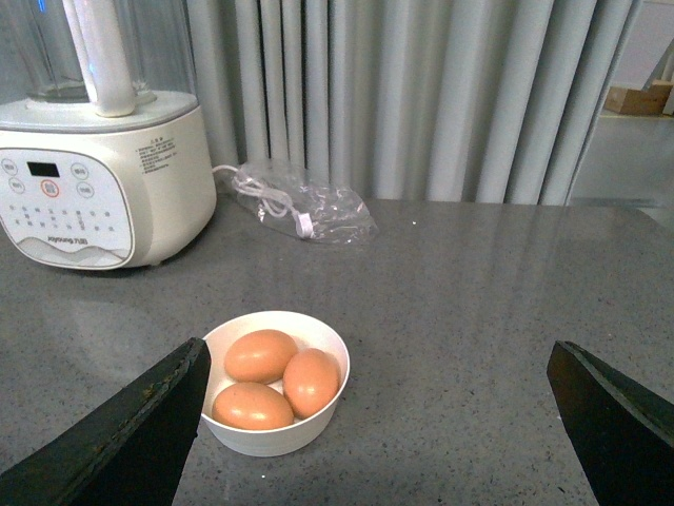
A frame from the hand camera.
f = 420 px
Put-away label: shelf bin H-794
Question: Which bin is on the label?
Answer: H-794

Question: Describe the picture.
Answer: A white bowl holding three brown eggs sits on a dark speckled surface between two black gripper fingers, with a cream kitchen appliance and a pale pleated curtain behind.

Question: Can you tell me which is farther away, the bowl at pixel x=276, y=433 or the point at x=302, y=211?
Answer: The point at x=302, y=211.

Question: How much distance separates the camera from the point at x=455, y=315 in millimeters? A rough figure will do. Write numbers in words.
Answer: Four hundred twenty-nine millimetres.

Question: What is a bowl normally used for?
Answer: holding food

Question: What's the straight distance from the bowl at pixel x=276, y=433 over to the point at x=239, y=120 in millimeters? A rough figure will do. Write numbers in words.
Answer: Five hundred twenty-eight millimetres.

